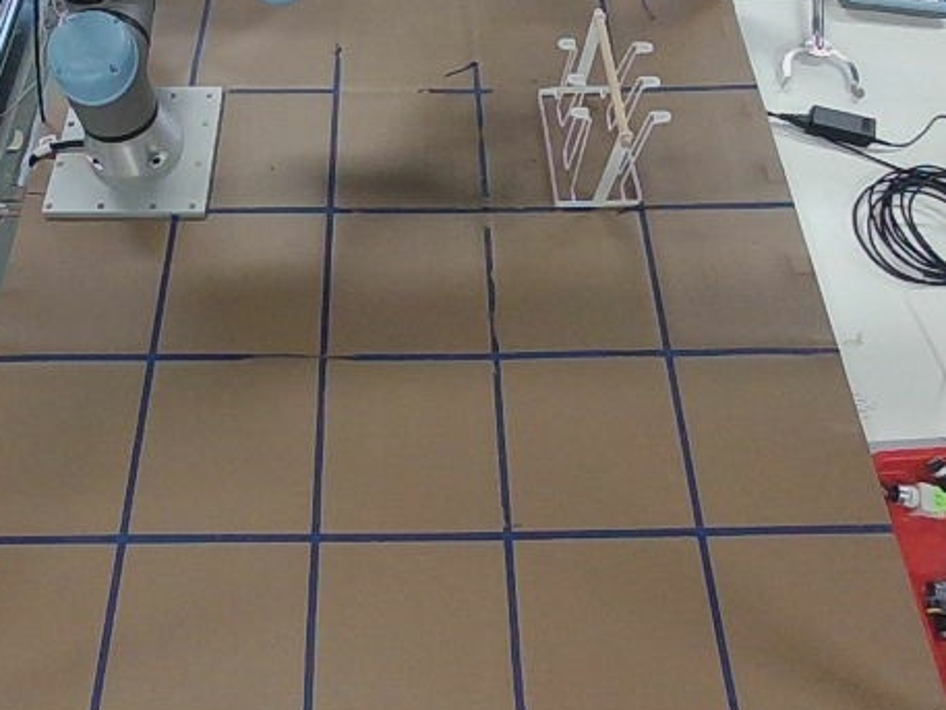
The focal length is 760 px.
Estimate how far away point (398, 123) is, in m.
1.26
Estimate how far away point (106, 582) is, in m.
0.92
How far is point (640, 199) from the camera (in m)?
1.18
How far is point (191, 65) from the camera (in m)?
1.32
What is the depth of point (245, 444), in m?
1.00
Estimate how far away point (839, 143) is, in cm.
132.7
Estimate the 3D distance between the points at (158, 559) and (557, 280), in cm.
64.8
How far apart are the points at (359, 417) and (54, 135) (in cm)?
68.6
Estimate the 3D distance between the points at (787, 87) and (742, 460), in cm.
74.5
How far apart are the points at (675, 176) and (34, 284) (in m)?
0.99
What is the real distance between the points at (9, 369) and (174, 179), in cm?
36.1
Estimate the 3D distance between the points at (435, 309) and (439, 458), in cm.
21.3
